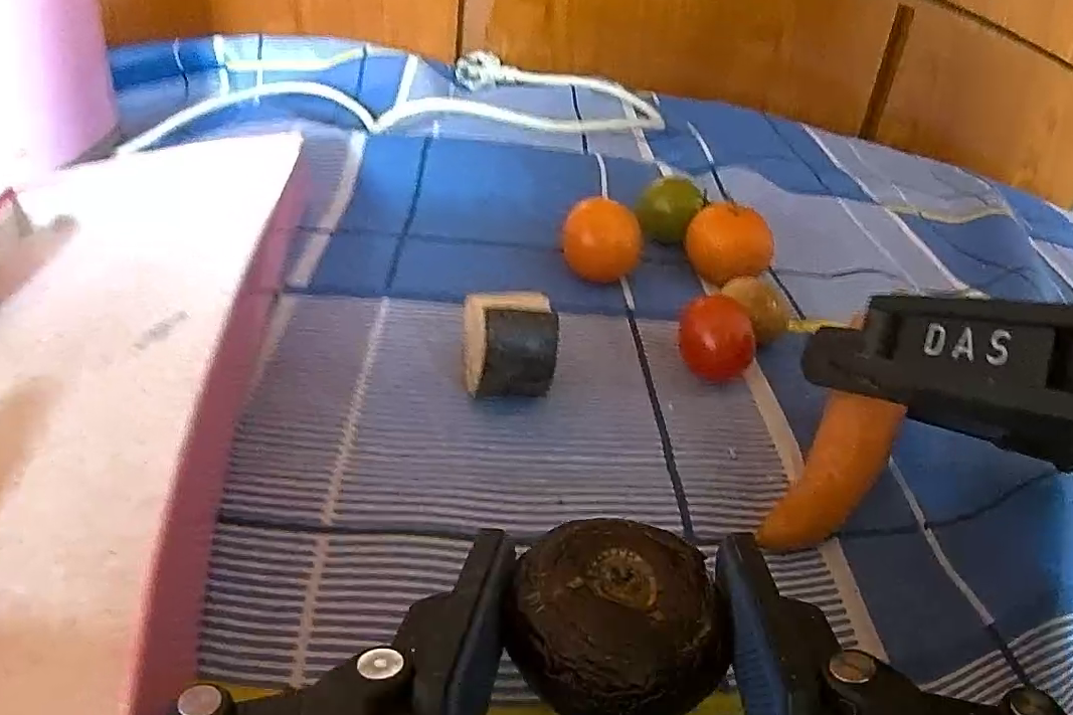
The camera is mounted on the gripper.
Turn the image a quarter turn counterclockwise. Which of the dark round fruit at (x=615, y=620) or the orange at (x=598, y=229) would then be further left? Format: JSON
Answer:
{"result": "the orange"}
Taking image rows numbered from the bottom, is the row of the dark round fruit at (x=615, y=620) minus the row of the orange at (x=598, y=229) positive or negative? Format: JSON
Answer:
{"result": "negative"}
